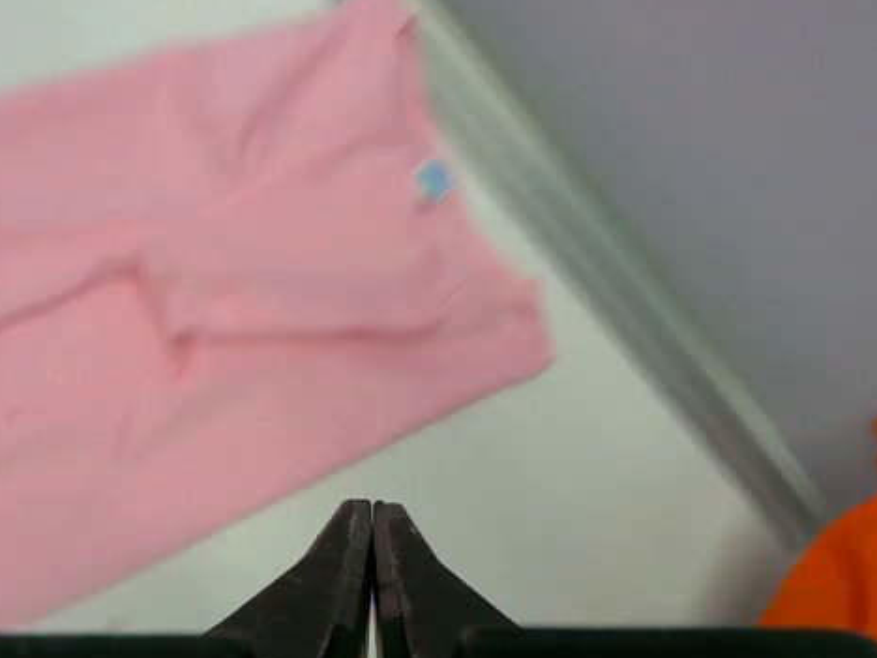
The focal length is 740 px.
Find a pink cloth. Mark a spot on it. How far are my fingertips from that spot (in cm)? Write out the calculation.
Where the fingertips would meet: at (370, 514), depth ≈ 14.9 cm
Pink cloth: at (100, 310), depth ≈ 38.1 cm
Ahead = object depth - fingertip depth = 38.1 - 14.9 = 23.2 cm
Right of the fingertips ≈ -14.0 cm
Down from the fingertips ≈ -7.3 cm
Straight-line distance = √(ahead² + right² + down²) = √(23.2² + (-14.0)² + (-7.3)²) = 28.1 cm
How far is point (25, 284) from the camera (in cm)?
37.0
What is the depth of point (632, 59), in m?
0.390
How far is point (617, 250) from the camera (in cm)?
49.5
